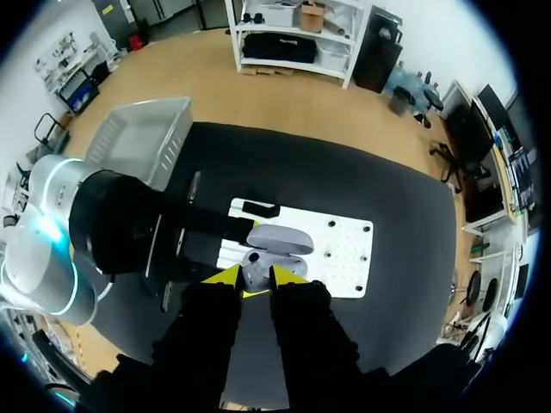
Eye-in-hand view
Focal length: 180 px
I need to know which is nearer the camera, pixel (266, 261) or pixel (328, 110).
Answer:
pixel (266, 261)
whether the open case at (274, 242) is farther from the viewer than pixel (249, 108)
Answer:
no
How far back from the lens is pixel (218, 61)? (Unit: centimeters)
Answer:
170.5cm
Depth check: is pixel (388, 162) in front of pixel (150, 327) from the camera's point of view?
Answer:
no
